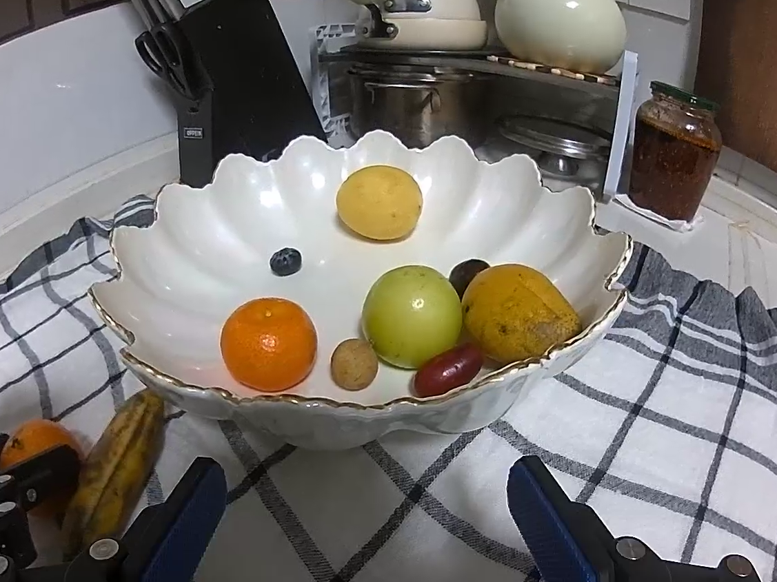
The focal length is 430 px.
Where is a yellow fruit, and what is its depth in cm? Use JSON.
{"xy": [378, 202], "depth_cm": 27.1}
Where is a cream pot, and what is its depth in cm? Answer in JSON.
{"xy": [559, 16], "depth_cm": 31.1}
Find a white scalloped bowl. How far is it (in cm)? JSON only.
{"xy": [195, 230], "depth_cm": 26.9}
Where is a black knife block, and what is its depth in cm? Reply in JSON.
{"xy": [236, 85], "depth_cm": 36.3}
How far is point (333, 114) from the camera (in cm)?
53.9
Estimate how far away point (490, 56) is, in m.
0.394
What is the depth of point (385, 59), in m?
0.424
